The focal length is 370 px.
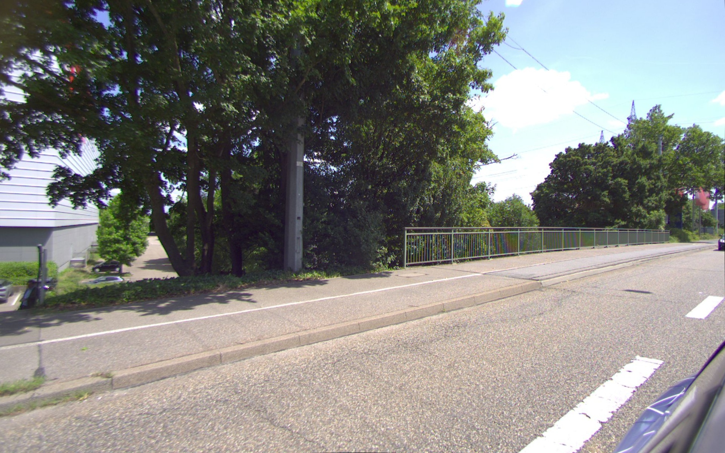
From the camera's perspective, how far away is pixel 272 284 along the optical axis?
8403mm

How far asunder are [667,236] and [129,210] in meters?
43.1

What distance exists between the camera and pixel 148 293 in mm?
6875

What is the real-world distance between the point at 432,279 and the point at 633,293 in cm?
431

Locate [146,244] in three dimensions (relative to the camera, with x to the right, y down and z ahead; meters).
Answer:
(-28.80, 2.91, 51.14)

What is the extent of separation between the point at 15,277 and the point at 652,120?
67.3 metres

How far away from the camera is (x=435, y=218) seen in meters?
12.7

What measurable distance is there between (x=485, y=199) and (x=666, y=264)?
845cm

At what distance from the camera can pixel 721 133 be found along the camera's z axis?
40.9 metres

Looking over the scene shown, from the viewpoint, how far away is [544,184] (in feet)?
144

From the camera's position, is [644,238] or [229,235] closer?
[229,235]

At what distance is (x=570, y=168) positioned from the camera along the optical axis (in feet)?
144

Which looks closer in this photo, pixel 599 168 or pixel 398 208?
pixel 398 208

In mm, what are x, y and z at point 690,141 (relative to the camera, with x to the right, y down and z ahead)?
(37523, -8775, 42209)

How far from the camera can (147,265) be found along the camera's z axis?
204ft

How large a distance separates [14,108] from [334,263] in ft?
29.3

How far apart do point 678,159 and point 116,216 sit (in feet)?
173

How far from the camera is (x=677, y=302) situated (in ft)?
23.8

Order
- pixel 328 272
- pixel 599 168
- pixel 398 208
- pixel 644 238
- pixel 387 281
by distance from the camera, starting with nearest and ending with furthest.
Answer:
pixel 387 281
pixel 328 272
pixel 398 208
pixel 644 238
pixel 599 168

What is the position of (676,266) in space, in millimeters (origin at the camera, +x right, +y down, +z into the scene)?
(11799, 1577, 13894)

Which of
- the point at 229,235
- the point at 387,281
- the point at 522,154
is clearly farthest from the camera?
the point at 522,154

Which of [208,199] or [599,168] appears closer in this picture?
[208,199]

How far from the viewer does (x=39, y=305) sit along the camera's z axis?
6176 millimetres
